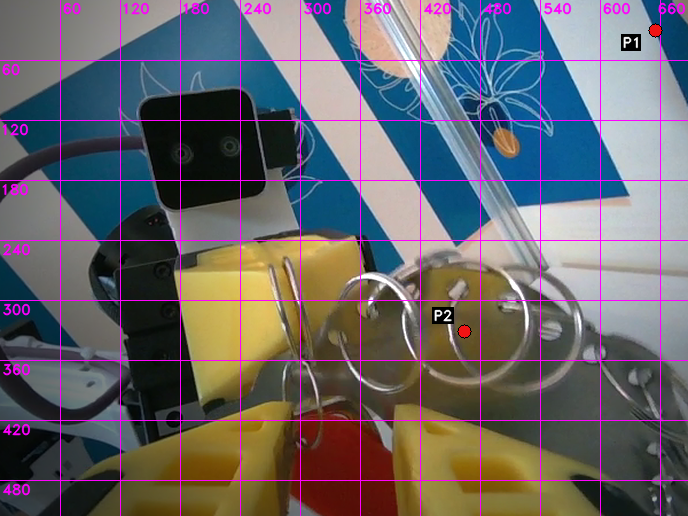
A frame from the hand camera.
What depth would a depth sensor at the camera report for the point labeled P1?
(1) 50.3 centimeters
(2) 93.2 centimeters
1
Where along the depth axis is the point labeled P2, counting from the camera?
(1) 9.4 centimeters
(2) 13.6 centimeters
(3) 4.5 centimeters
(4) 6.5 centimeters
1
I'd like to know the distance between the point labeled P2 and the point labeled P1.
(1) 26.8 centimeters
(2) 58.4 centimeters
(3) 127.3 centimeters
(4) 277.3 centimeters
2
